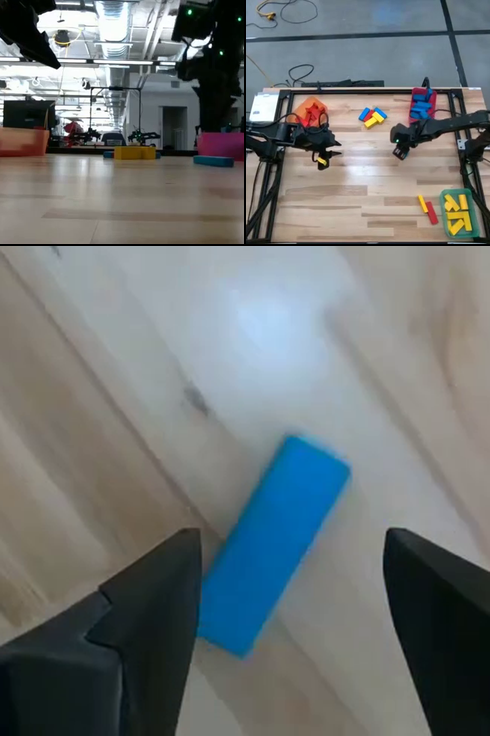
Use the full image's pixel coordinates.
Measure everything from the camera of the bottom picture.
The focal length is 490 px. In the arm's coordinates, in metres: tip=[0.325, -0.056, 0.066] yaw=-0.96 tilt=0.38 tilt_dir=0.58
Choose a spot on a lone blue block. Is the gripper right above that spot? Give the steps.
Lone blue block: at (273, 543)
Where the gripper would land: (279, 525)
Offset right in the image ≈ -0.002 m
Offset up in the image ≈ -0.007 m
Image right, in the arm's axes = (cos(yaw), sin(yaw)) = (cos(-0.96), sin(-0.96)) = (0.574, -0.819)
Image up, in the arm's axes = (-sin(yaw), cos(yaw)) = (0.819, 0.574)
Move = offset right · image right + offset up · image up = -0.002 · (0.574, -0.819) + (-0.007) · (0.819, 0.574) = (-0.007, -0.002) m
Goal = tip + move = (0.325, -0.056) + (-0.007, -0.002) = (0.318, -0.058) m
Length of the move = √((-0.007)² + (-0.002)²) = 0.007 m
Lined up (within 0.02 m)? 0.007 < 0.02, so yes
